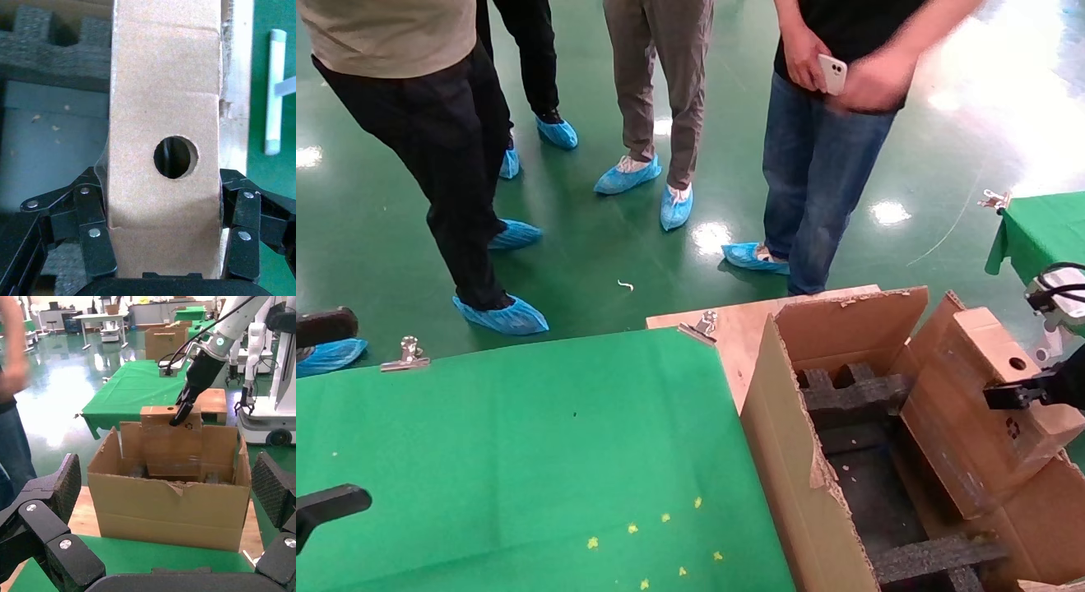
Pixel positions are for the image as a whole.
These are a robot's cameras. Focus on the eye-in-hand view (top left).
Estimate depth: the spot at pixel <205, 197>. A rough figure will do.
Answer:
12 centimeters.
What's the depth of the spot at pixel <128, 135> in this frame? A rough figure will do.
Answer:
12 centimeters.
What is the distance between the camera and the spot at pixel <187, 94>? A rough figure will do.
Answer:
12 centimeters.
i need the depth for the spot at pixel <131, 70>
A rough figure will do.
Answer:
12 centimeters.
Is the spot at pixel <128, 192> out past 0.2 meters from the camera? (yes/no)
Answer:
No.
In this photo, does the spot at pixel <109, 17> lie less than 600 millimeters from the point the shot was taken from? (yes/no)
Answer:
Yes.
